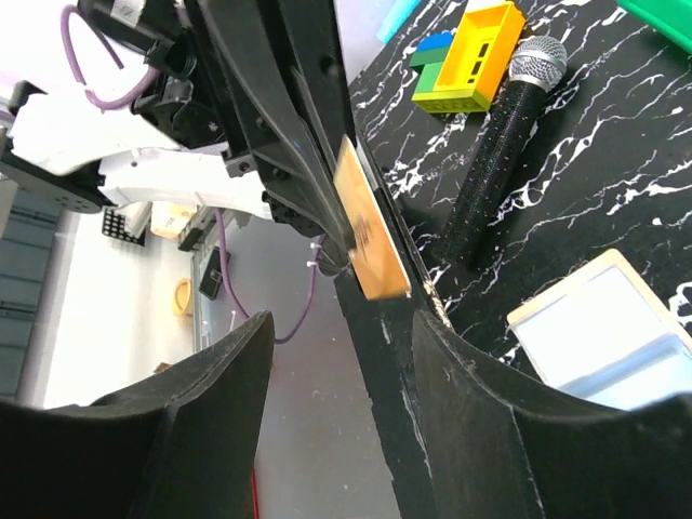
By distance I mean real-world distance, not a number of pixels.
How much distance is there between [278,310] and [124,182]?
315mm

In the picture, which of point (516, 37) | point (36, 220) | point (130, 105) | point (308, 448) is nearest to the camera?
point (130, 105)

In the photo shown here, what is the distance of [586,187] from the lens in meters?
0.36

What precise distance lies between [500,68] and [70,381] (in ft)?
7.62

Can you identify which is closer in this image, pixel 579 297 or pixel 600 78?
pixel 579 297

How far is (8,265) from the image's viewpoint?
214.5 cm

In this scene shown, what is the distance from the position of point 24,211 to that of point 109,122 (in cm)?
259.5

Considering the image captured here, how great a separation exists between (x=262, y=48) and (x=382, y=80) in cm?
50.0

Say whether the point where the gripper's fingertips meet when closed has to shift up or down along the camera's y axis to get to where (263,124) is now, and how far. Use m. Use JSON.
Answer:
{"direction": "up", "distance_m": 0.090}

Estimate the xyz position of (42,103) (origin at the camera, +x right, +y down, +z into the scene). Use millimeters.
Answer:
(-284, -150, 392)

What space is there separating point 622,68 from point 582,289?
0.653ft

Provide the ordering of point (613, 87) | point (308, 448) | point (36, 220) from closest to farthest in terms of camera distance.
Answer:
point (613, 87)
point (308, 448)
point (36, 220)

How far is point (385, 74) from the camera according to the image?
2.081ft

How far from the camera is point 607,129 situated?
1.195ft

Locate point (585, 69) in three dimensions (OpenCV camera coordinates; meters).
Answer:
(0.224, -0.182, 0.393)

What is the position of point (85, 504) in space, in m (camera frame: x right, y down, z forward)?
(-0.030, 0.028, 0.048)

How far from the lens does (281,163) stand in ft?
0.70

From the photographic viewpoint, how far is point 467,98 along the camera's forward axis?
0.46 m

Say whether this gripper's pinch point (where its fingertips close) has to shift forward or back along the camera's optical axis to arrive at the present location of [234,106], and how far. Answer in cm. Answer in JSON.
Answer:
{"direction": "forward", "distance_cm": 7.0}

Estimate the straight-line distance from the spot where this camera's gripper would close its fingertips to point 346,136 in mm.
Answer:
82

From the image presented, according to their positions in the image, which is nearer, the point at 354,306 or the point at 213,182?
the point at 213,182

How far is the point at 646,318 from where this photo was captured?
1.001 feet

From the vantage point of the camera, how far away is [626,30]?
1.222 feet

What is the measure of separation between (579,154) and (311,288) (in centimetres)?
39.1

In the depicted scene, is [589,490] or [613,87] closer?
[589,490]

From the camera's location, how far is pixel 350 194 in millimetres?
173

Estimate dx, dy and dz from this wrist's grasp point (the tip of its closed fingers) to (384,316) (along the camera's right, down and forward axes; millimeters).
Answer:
(47, 43, 362)
